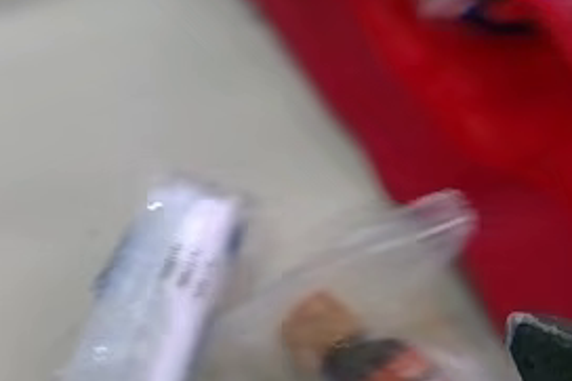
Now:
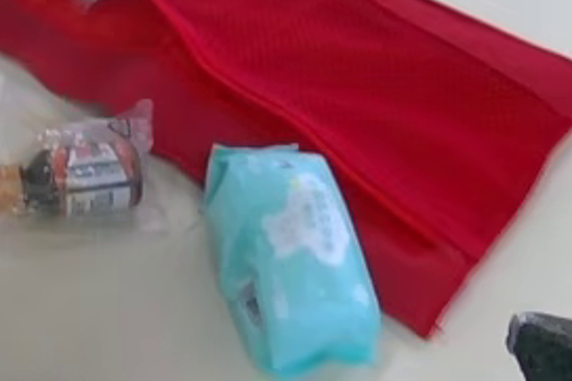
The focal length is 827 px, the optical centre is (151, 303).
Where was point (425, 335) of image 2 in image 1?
out of view
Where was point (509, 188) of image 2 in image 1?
out of view
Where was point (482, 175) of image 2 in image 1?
out of view
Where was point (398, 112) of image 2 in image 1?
out of view
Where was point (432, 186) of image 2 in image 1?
out of view
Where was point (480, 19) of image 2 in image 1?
out of view
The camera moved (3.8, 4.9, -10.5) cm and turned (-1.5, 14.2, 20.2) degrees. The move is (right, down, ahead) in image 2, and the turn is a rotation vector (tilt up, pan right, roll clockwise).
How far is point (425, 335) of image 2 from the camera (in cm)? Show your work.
Match in image 1: out of view, so can't triangulate
Depth by eye ≈ 30.0 cm
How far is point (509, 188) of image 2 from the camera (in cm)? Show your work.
Match in image 1: out of view, so can't triangulate
Depth by eye ≈ 33.9 cm
